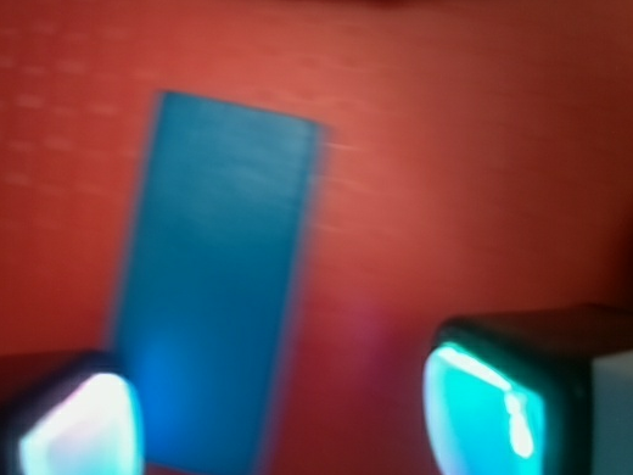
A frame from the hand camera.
What distance is the spot at pixel 381,299 from the camera at? Round it. Reply in plain English.
The spot at pixel 381,299 is at a depth of 10 cm.
Is the spot at pixel 620,206 less than 6 cm away from where the picture was taken? Return a boolean.
False
What's the depth of the spot at pixel 41,116 in this frame? Round it. Reply in plain English.
Measured from the camera, the spot at pixel 41,116 is 9 cm away.
How far is it from the spot at pixel 27,162 over to the spot at pixel 55,179? Round it. Reply in plain English.
As the crow flies, the spot at pixel 27,162 to the spot at pixel 55,179 is 1 cm.
More than 5 cm between the camera and the spot at pixel 27,162? Return a boolean.
True
Depth of the spot at pixel 40,244 from the viewer? Round it. Reply in plain English.
Along the camera's viewing axis, the spot at pixel 40,244 is 9 cm out.
In the actual world, the spot at pixel 41,116 is how far from the spot at pixel 620,206? Round it. Reply in plain English.
The straight-line distance between the spot at pixel 41,116 and the spot at pixel 620,206 is 15 cm.
